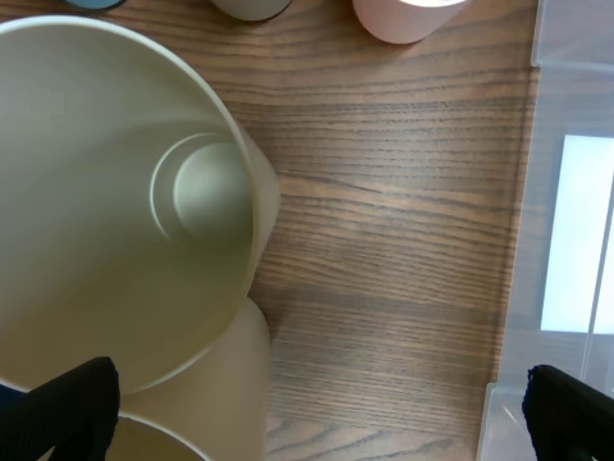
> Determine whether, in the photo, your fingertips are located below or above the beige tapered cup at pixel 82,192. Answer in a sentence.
In the photo, the fingertips are below the beige tapered cup at pixel 82,192.
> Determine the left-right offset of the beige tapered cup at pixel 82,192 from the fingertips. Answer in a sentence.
The lateral offset of the beige tapered cup at pixel 82,192 from the gripper fingertips is 10.1 centimeters left.
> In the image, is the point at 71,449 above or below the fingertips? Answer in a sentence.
In the image, the point at 71,449 is below the fingertips.
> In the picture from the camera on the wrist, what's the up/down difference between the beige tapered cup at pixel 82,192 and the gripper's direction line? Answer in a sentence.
For the arm to point straight at the beige tapered cup at pixel 82,192, its up/down shift in the gripper's own frame is 1.1 centimeters up.
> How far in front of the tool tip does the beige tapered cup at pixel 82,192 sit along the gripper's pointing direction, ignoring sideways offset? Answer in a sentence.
The forward distance from the fingertips along the gripper's pointing direction to the beige tapered cup at pixel 82,192 is 9.1 centimeters.
